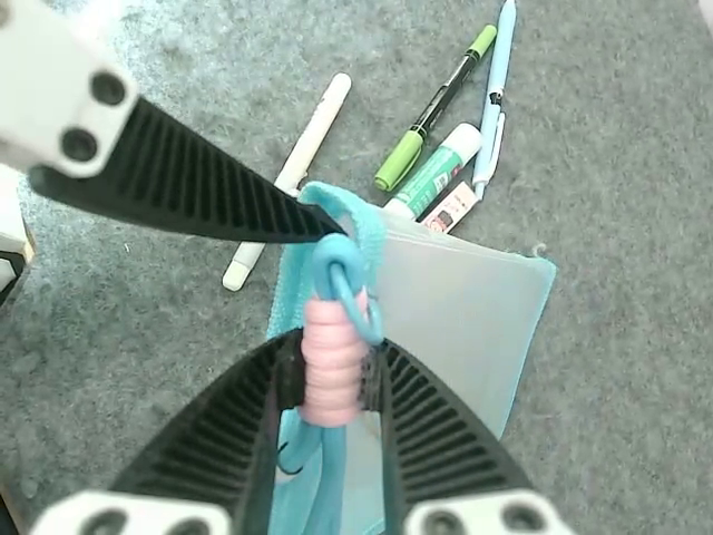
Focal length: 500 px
distant one of the spot at (548,303), the spot at (446,505): spot at (548,303)
the spot at (80,69) camera distance (centimeters): 9.0
the spot at (148,250) depth (from camera) (centimeters): 27.2
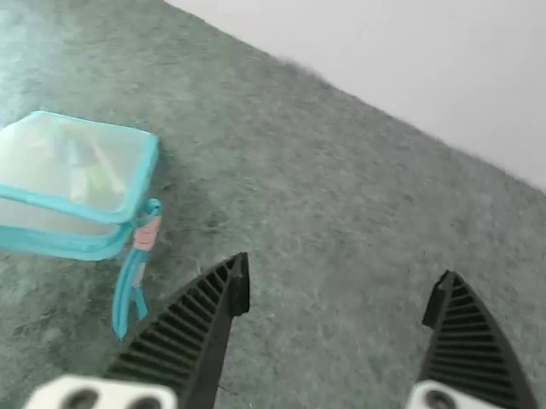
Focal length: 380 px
distant one of the spot at (37,291), the spot at (224,12): spot at (224,12)
the spot at (247,180) camera distance (centimeters): 41.3
the spot at (391,109) depth (from camera) (centimeters): 49.7
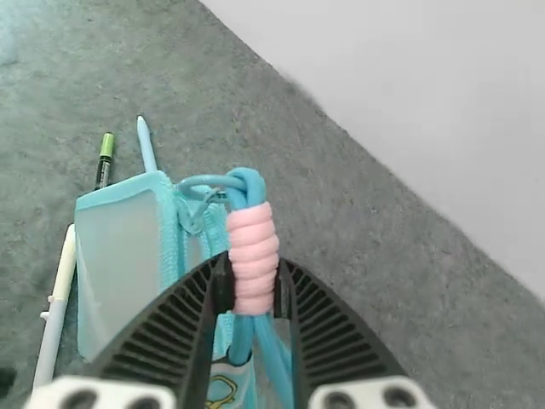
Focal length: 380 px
distant one of the spot at (217,381), the spot at (343,192): spot at (343,192)
the spot at (325,139) camera distance (centimeters): 47.0
the spot at (68,110) depth (from camera) (centimeters): 38.6
